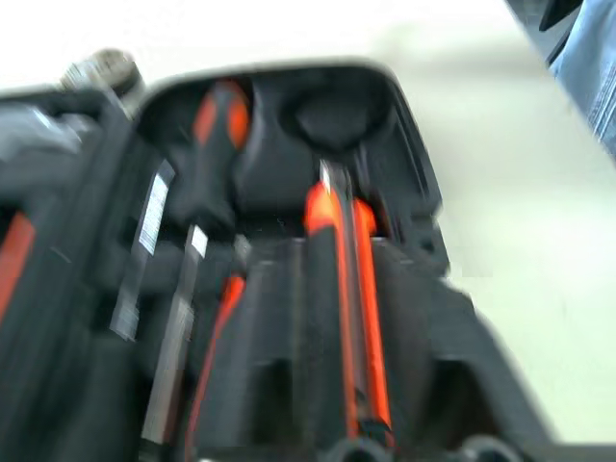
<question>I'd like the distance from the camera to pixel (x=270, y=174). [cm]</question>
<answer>16.9cm</answer>
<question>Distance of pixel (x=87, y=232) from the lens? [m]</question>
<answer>0.151m</answer>
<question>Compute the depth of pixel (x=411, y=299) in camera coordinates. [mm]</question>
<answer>71mm</answer>
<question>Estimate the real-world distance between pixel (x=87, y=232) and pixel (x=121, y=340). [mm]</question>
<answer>49mm</answer>
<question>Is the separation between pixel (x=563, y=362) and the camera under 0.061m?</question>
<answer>nope</answer>
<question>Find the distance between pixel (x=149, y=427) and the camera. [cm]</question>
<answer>11.5cm</answer>
